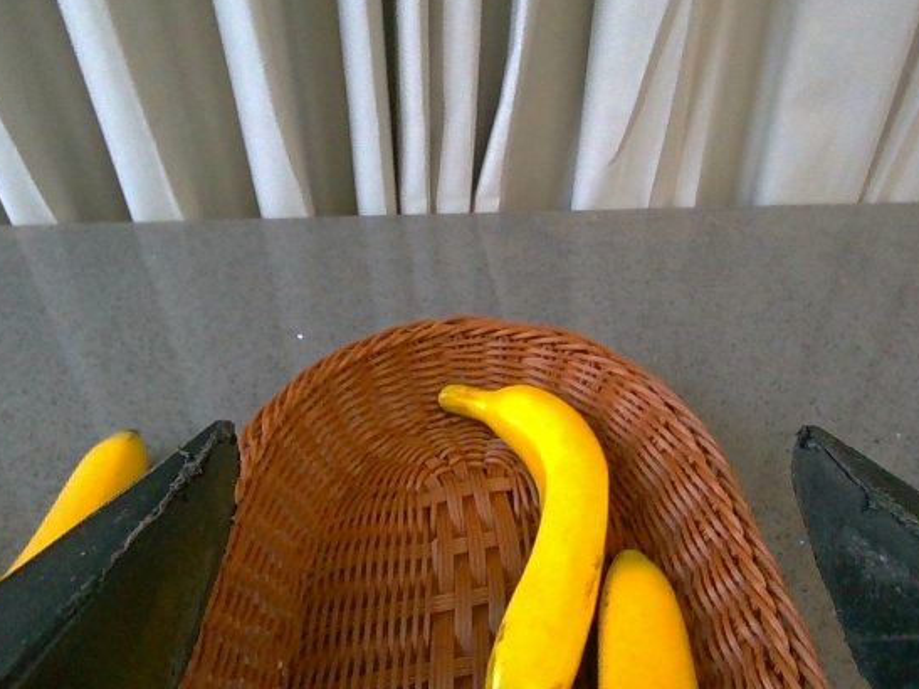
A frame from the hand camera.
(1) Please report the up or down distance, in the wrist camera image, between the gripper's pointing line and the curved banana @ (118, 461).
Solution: 0.188m down
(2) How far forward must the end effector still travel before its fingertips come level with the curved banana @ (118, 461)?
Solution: 0.188m
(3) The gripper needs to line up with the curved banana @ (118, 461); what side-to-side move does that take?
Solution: 0.193m left
